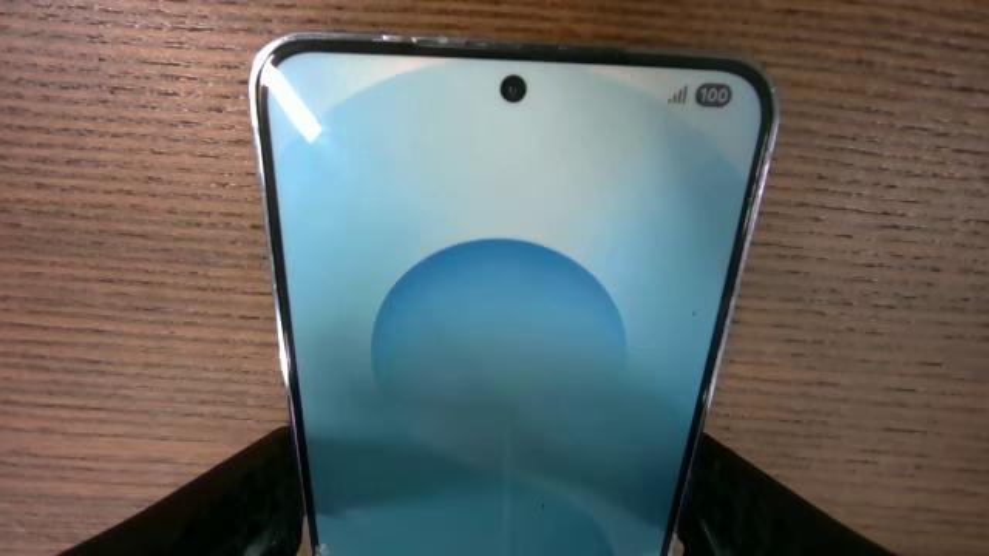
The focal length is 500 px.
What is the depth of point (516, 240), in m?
0.072
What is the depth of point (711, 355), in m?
0.080
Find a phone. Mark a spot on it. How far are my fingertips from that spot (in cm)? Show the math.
Where the fingertips would meet: pixel (490, 456), depth ≈ 9.5 cm
Phone: pixel (513, 184), depth ≈ 6.9 cm
Ahead = object depth − fingertip depth = 6.9 − 9.5 = -2.6 cm
Right of the fingertips ≈ 0.3 cm
Down from the fingertips ≈ -4.7 cm
Total distance = √(ahead² + right² + down²) = √((-2.6)² + 0.3² + (-4.7)²) = 5.4 cm
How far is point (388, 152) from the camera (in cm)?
6.8
